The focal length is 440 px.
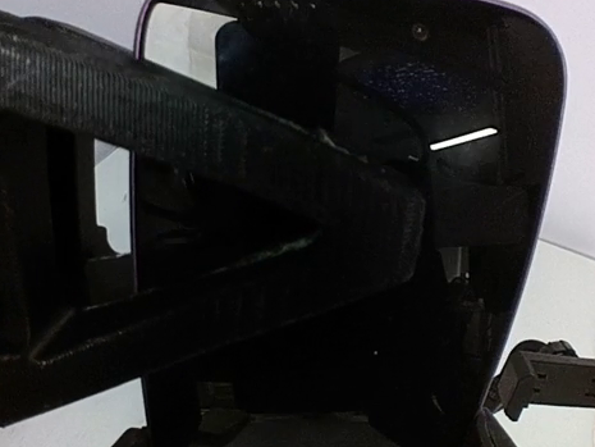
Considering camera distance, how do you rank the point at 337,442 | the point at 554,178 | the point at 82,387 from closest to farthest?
1. the point at 82,387
2. the point at 337,442
3. the point at 554,178

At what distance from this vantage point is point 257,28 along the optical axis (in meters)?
0.06

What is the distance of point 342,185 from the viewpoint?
0.06m

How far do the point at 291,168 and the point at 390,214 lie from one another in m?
0.02

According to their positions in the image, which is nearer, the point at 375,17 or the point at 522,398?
the point at 375,17

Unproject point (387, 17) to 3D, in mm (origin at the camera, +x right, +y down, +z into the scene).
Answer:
(14, -32, 63)

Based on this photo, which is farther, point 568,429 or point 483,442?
point 568,429

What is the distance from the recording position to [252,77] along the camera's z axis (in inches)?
2.58

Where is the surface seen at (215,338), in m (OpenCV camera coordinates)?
(-0.013, 0.018, 0.068)

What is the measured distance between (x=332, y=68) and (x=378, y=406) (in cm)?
6.5

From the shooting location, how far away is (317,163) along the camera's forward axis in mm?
62

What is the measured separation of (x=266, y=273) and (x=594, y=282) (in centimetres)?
64.6

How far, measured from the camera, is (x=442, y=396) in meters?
0.08

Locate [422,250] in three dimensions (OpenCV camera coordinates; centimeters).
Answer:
(2.2, 0.5, 7.5)

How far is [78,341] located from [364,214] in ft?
0.16

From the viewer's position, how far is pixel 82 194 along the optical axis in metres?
0.08

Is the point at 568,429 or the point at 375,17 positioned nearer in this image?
the point at 375,17

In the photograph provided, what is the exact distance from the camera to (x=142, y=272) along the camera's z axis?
0.238 feet

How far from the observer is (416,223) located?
0.07 metres

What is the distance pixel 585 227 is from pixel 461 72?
2.187ft

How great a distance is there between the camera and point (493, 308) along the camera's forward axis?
0.251 ft

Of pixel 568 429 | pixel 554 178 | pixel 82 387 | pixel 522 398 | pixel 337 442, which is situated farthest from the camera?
pixel 554 178

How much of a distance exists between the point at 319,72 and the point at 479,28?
2.8 cm
